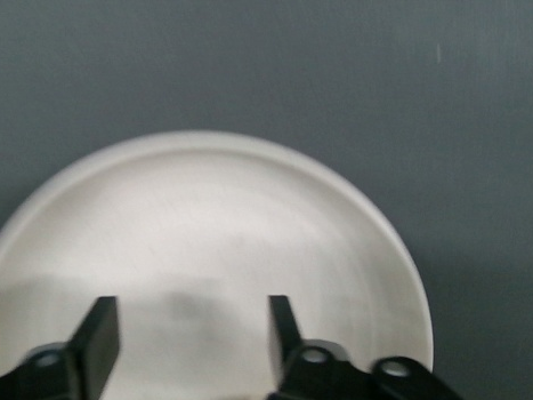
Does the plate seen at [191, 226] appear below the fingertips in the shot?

no

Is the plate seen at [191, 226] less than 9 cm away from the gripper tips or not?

yes

